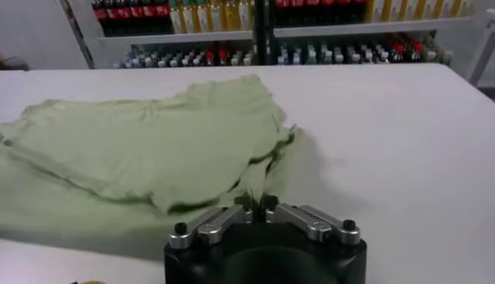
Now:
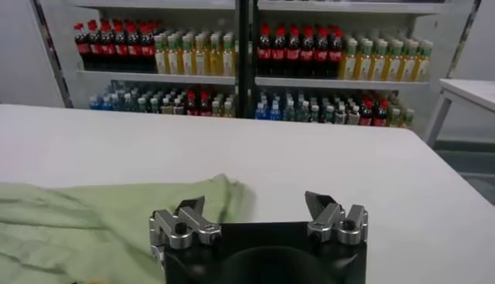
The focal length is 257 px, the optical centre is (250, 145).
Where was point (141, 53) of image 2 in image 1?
[156, 13]
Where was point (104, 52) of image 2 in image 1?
[121, 15]
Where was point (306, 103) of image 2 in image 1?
[330, 54]
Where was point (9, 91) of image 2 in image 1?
[43, 66]
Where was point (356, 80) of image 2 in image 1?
[386, 22]
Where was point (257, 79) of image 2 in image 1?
[275, 30]
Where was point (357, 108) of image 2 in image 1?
[386, 54]
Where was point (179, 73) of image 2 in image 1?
[196, 32]
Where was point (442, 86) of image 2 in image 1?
[489, 18]
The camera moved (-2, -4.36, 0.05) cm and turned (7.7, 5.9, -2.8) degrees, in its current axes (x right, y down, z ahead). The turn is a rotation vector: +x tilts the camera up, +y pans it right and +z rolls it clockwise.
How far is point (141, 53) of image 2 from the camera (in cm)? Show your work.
Match in image 1: (156, 13)
Lens distortion: small
Without the rotation = (156, 13) rotated by (-7.7, -5.9, 2.8) degrees = (137, 45)
Disparity in y = 45 - 53 = -8 px, too small to triangulate
Estimated depth ~ 135.7 cm
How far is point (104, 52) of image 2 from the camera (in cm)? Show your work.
Match in image 1: (121, 15)
Lens distortion: small
Without the rotation = (121, 15) rotated by (-7.7, -5.9, 2.8) degrees = (101, 43)
Disparity in y = 43 - 52 = -9 px, too small to triangulate
Estimated depth ~ 136.5 cm
